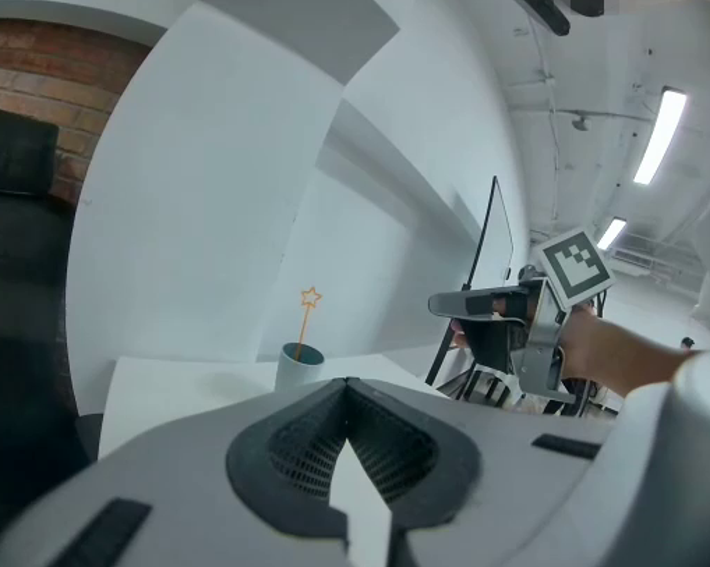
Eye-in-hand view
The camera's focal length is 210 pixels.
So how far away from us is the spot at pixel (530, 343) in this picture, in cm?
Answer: It's roughly 16.8 cm from the lens.
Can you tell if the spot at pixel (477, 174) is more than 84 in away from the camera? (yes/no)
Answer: No
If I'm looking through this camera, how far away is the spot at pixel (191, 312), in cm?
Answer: Its depth is about 33.3 cm.
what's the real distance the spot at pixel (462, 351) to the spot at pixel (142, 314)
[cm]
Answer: Looks like 273.5 cm.
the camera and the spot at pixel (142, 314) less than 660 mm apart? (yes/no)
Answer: Yes
